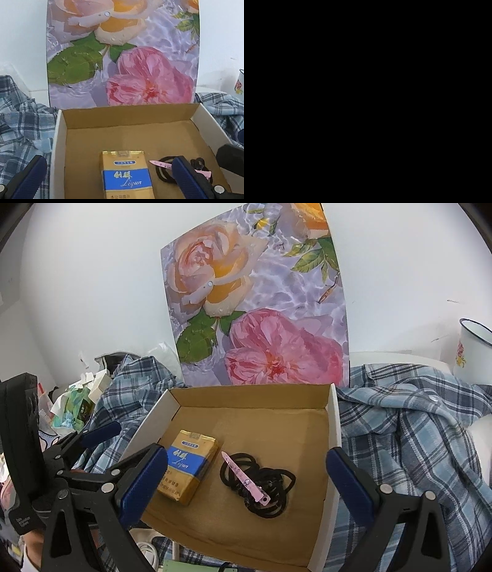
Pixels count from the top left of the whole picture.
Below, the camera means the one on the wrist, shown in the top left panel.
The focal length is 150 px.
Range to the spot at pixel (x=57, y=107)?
26.6 centimeters
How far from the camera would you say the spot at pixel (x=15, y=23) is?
24.6 centimeters
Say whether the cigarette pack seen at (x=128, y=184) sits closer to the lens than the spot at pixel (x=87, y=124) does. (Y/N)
Y
